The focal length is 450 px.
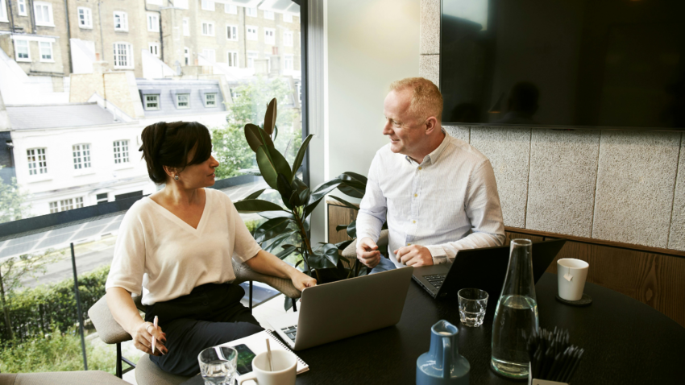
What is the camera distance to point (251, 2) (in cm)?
310

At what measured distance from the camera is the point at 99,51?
2197 mm

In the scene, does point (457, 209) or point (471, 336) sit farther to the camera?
point (457, 209)

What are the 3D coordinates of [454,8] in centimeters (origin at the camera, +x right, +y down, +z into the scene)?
(66, -108, 266)

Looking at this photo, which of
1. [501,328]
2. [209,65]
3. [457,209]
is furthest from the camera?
[209,65]

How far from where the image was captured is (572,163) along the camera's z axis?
8.08ft

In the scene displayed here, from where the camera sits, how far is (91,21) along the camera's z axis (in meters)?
2.14

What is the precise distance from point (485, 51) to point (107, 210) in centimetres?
225

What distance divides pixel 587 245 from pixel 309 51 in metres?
2.34

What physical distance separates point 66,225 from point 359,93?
6.65ft

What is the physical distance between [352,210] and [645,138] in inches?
72.3

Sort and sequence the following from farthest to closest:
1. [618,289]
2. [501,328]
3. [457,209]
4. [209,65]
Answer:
[209,65] > [618,289] > [457,209] > [501,328]

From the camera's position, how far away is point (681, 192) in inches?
87.0

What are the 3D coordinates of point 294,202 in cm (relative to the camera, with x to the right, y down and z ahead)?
(-28, 6, 266)

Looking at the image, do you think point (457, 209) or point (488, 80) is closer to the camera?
point (457, 209)

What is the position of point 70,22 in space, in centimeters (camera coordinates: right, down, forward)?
(-125, -78, 208)

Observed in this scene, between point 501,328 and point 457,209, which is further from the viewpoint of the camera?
point 457,209

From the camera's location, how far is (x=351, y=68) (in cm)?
329

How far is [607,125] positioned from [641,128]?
0.49 ft

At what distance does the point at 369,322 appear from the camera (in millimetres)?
1140

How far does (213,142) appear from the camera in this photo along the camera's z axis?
2.88m

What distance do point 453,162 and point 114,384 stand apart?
1.49 metres

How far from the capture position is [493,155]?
2695 mm
